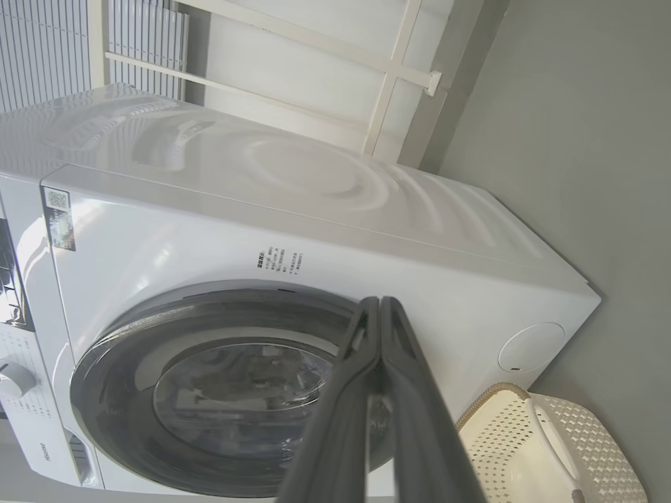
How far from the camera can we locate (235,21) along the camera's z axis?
1.166 metres

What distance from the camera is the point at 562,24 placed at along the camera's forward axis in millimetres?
743

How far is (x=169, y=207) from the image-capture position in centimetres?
38.8

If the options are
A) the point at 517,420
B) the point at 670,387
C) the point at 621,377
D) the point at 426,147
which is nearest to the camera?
the point at 670,387

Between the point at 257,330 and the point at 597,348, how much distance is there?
50.4 cm

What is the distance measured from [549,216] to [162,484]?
0.858m

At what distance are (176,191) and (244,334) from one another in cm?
18.6

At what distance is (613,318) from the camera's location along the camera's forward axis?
465mm

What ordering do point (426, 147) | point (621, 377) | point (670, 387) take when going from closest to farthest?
1. point (670, 387)
2. point (621, 377)
3. point (426, 147)

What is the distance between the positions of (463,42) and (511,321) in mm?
970

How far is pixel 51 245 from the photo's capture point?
393mm

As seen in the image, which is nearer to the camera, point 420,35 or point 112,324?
point 112,324

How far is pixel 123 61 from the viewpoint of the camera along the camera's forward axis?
1.192m

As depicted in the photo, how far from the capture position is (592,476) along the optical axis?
0.360 m

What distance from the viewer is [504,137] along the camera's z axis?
34.11 inches

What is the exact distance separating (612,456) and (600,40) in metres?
0.729

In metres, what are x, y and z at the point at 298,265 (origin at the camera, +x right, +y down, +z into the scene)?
(-0.044, 0.017, 0.412)

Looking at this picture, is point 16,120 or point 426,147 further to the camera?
point 426,147

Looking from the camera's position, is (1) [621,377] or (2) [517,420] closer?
(1) [621,377]

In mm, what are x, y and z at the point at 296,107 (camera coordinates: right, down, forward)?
(-135, -498, 1246)

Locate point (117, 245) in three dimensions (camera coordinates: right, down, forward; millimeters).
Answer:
(-236, -5, 393)

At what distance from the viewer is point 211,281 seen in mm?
413

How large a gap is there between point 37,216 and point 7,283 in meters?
0.110
